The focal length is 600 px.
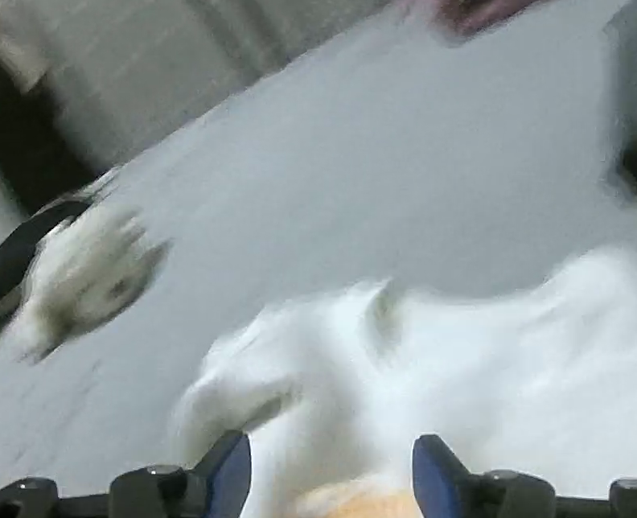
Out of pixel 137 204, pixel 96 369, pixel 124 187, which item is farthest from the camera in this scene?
pixel 124 187

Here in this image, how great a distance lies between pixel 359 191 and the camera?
1.778 feet

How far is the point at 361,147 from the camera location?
64.0 cm

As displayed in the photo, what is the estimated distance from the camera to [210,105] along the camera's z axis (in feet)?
7.712

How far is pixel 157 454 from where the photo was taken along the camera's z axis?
1.246 feet

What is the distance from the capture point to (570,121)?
430 millimetres

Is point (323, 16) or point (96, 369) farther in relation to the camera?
point (323, 16)

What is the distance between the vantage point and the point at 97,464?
1.348 feet

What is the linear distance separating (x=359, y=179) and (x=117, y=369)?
290mm

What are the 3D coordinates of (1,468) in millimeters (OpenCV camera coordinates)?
(-314, 201, 504)

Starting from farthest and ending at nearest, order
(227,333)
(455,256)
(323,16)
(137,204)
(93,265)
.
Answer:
(323,16) → (137,204) → (93,265) → (227,333) → (455,256)

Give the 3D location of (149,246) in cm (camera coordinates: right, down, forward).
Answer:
(-23.0, -1.9, 79.3)

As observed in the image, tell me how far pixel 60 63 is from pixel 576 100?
2366 millimetres

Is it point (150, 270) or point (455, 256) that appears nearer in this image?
point (455, 256)

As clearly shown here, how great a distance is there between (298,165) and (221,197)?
0.129 meters

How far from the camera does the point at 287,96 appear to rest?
1.076 meters

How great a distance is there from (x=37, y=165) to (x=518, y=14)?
2150 mm

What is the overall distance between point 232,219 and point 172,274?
0.304ft

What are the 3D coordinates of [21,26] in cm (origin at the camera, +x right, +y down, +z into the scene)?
(-127.0, -101.7, 220.6)

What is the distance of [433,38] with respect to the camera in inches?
34.65

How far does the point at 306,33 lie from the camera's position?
2184 millimetres

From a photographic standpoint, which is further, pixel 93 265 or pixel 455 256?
pixel 93 265

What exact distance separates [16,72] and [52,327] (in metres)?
1.976
